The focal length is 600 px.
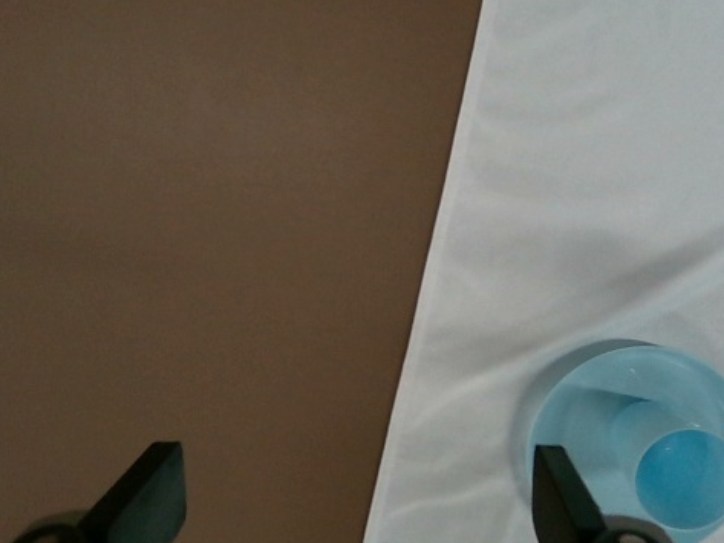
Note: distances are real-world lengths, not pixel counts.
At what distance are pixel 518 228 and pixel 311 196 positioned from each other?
0.557 ft

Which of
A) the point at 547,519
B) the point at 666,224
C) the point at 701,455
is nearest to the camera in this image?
the point at 547,519

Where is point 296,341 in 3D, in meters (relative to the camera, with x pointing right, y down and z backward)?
(-0.055, 0.059, -0.504)

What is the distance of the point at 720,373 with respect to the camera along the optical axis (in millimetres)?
467

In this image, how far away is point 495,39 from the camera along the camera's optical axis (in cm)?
45.4

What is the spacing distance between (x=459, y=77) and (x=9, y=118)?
1.211 feet

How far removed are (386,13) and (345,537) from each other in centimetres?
44.3

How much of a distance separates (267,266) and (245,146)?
0.328ft

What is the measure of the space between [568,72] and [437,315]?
22.1 centimetres

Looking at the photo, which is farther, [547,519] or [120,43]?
[120,43]

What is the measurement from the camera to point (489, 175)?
470 mm

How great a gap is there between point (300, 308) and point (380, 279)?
0.233ft

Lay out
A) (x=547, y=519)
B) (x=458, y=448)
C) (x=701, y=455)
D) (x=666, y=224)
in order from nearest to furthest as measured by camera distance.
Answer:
1. (x=547, y=519)
2. (x=701, y=455)
3. (x=666, y=224)
4. (x=458, y=448)

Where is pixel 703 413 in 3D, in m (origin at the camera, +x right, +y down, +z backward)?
(0.280, 0.117, -0.472)

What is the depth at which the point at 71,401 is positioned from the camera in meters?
0.529

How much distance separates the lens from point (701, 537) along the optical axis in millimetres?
491

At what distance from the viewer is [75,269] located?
0.511 meters

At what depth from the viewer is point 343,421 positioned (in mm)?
511

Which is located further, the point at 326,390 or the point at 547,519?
the point at 326,390

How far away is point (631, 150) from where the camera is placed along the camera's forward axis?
45.8 centimetres

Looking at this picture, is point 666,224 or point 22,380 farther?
point 22,380

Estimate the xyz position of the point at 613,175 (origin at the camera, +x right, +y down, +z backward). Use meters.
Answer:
(0.201, -0.077, -0.462)

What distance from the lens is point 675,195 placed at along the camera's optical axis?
0.460m
